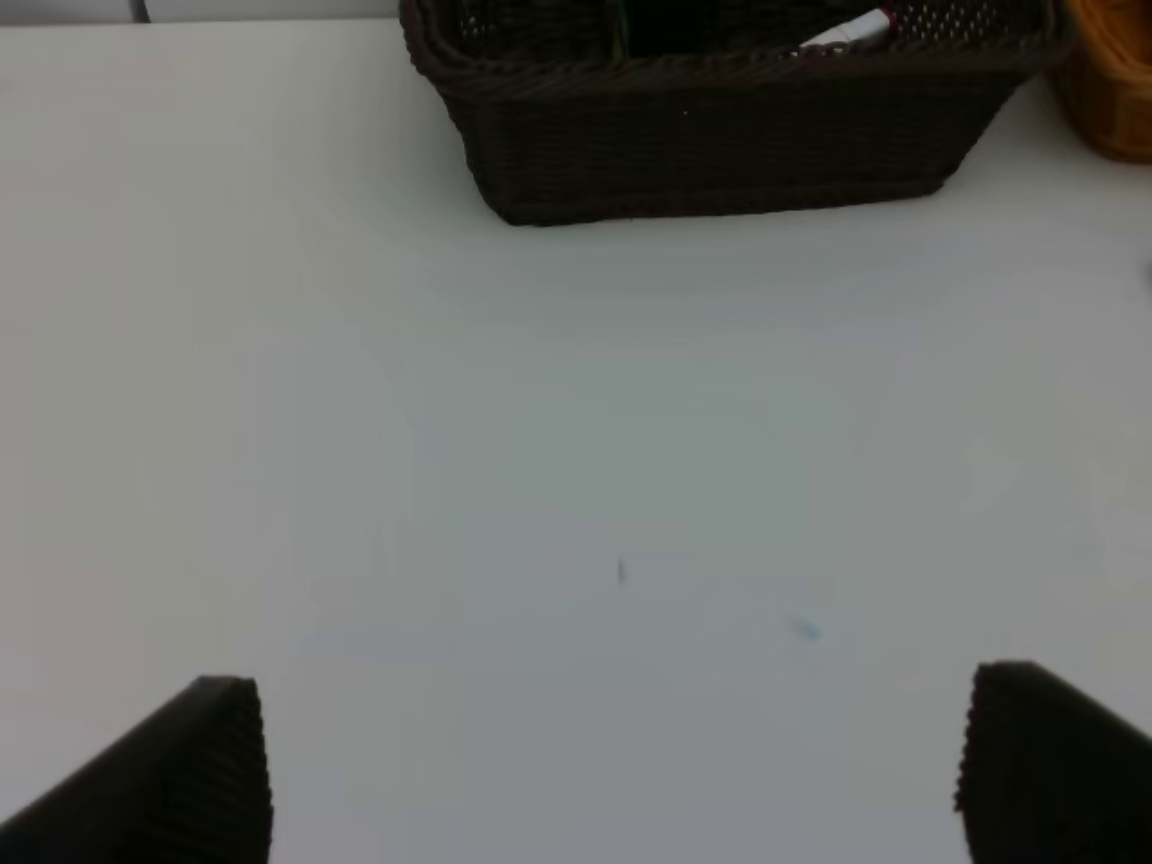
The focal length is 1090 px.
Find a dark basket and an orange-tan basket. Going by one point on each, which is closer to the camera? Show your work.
Dark basket: at (753, 125), depth ≈ 48.7 cm
Orange-tan basket: at (1102, 85), depth ≈ 55.6 cm
Depths: 48.7 < 55.6
Closer: dark basket
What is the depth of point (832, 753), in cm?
39.3
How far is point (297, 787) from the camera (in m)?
0.375
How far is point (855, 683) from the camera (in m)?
0.409
